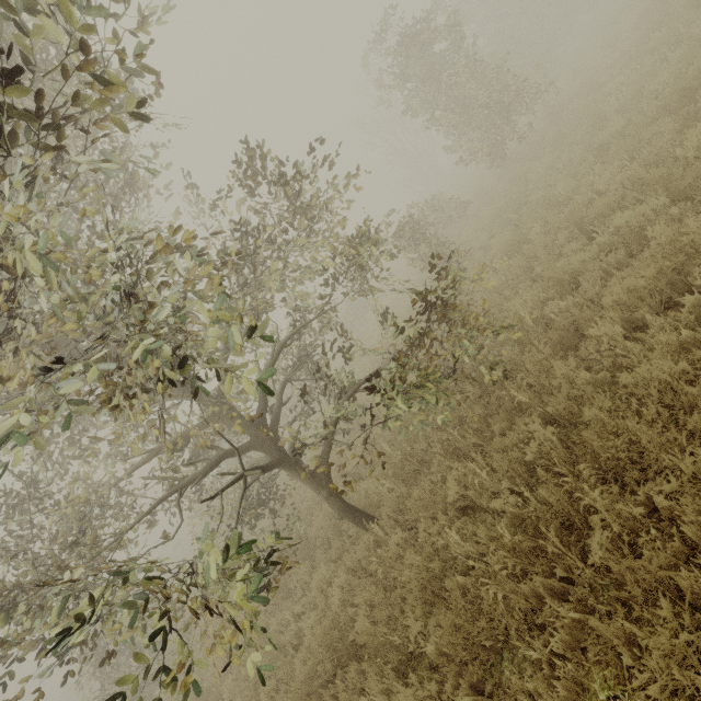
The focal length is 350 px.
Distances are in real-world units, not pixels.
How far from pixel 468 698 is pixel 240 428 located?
3.41 meters

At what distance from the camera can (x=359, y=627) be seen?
526 centimetres

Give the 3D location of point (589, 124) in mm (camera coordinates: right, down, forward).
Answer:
(6033, -5702, 8836)

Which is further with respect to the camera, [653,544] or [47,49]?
[47,49]

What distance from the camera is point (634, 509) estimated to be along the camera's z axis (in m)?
3.11

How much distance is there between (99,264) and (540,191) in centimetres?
1072

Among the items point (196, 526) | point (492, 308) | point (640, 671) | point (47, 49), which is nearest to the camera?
point (640, 671)

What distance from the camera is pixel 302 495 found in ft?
36.6

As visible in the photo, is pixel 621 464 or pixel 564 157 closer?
pixel 621 464

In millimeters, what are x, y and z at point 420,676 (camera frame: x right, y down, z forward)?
(848, 3973, 4273)

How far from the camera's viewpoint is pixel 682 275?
429cm

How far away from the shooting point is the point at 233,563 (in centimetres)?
202

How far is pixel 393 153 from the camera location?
3177cm

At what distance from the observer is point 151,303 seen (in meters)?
2.55

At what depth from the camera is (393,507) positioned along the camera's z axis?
616 cm

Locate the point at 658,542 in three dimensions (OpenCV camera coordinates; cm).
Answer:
(258, 161, 293)

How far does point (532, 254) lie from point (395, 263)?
18156mm

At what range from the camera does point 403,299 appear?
51.1 ft

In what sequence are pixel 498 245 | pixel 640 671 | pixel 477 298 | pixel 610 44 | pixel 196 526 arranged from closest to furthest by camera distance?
pixel 640 671 < pixel 477 298 < pixel 498 245 < pixel 610 44 < pixel 196 526

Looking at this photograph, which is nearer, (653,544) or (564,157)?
(653,544)

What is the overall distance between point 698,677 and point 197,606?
3.71 m

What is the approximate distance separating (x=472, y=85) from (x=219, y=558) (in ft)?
48.5
